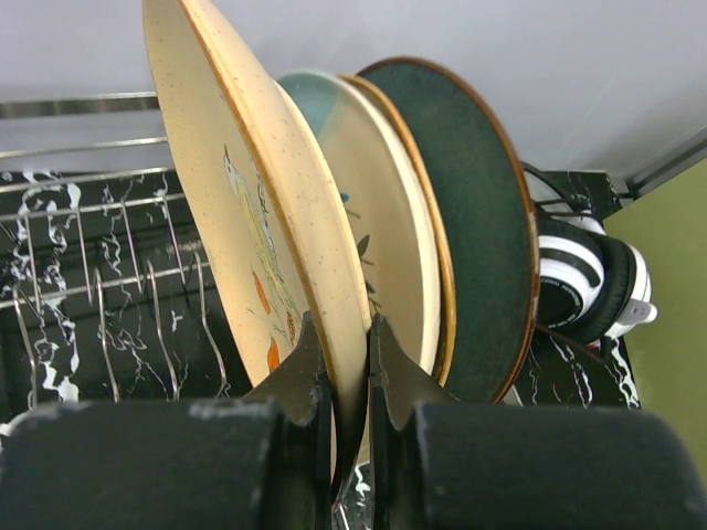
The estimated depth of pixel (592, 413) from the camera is 0.034 metres.
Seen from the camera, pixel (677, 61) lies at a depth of 0.364 metres.
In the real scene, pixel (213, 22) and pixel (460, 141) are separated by 0.120 metres, point to point.
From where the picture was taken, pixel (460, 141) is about 0.192 metres away.
